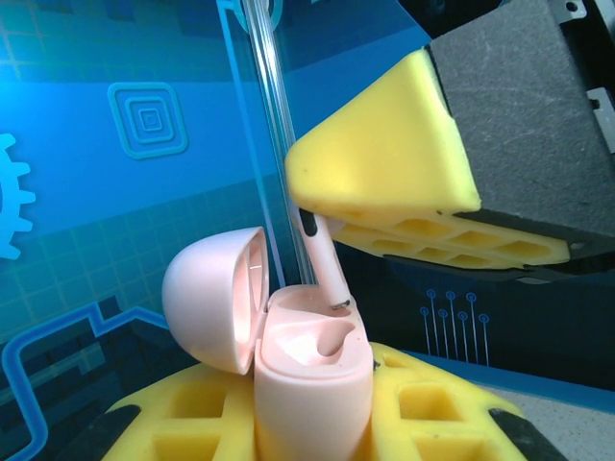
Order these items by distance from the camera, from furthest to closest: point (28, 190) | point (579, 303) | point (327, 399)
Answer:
point (579, 303) > point (28, 190) > point (327, 399)

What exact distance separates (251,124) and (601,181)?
0.73 meters

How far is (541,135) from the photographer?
0.221ft

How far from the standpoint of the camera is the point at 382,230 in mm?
86

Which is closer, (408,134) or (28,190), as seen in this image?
(408,134)

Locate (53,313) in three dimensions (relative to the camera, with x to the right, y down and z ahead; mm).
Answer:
(-332, 109, 483)

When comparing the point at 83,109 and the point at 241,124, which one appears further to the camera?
the point at 241,124

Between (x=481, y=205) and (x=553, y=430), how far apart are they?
0.61 metres

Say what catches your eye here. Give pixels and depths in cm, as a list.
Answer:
- pale pink charging case (312, 385): 5.7 cm
- pale pink earbud (326, 262): 8.2 cm

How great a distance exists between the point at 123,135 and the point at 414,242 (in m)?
0.57

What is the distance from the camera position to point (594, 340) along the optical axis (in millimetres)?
565

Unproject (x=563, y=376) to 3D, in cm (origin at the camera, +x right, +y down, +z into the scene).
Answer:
(42.0, 24.0, 60.7)

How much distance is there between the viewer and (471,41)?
0.234 ft

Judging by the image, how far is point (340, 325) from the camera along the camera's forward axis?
74mm

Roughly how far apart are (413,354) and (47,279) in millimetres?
647

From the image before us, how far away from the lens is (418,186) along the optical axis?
0.225ft

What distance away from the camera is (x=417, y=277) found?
717 millimetres

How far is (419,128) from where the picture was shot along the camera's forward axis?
0.229 ft
